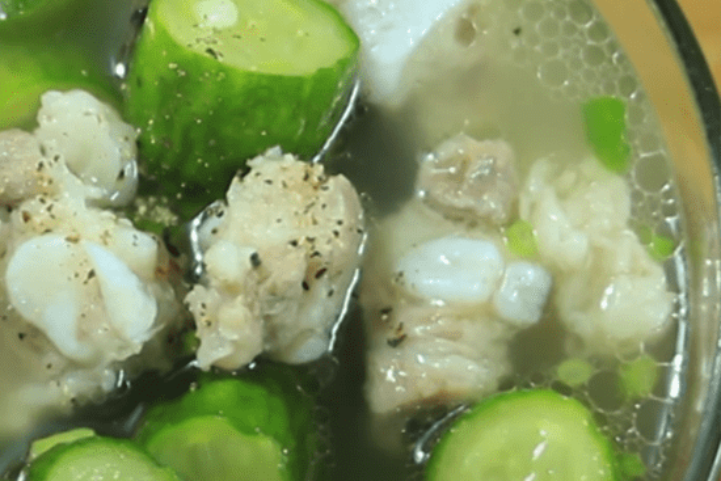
At what distance from the camera does the cooked meat chunk at (49, 281) appear? Report lengths in cm. Just the number.
Answer: 27.9
